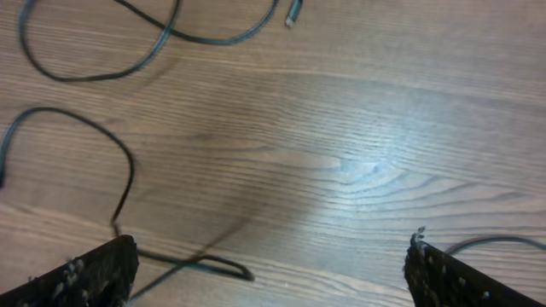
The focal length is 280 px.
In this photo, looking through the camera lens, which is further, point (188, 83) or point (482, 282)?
point (188, 83)

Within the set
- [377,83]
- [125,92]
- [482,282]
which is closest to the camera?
[482,282]

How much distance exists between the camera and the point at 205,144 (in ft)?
1.011

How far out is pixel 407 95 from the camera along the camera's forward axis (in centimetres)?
29.0

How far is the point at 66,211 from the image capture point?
0.322m

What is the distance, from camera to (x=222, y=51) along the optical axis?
0.307m

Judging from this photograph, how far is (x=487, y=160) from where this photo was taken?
0.283m

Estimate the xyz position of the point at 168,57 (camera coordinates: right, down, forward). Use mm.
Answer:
(-120, -110, 312)

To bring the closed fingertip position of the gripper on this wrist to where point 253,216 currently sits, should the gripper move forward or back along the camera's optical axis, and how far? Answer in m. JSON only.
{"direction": "forward", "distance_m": 0.208}

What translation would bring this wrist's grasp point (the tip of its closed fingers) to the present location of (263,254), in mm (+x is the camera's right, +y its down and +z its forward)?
(-11, 76, 207)

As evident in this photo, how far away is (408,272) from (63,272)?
10.1 centimetres

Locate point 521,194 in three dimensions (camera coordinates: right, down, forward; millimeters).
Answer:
(253, 40, 280)

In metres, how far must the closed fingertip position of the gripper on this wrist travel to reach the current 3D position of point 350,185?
0.215

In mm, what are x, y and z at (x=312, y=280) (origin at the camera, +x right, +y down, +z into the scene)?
(41, 135, 298)

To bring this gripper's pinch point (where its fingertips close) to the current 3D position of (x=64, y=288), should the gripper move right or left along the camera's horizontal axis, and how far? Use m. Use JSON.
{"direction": "left", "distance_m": 0.048}

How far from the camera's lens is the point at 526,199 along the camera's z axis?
0.279m

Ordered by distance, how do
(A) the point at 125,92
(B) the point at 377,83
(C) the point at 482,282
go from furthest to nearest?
1. (A) the point at 125,92
2. (B) the point at 377,83
3. (C) the point at 482,282

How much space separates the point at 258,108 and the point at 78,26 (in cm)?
23.7

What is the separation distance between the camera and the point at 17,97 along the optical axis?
0.328 metres

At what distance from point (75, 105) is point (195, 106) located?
0.146 m

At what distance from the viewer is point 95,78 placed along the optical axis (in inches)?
12.59

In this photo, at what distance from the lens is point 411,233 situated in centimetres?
28.9

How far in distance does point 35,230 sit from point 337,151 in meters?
0.365

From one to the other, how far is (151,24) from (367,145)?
27.7 cm

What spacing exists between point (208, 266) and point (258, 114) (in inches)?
6.99

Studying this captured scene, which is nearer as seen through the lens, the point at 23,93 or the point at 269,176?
the point at 269,176

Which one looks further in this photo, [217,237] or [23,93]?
[23,93]
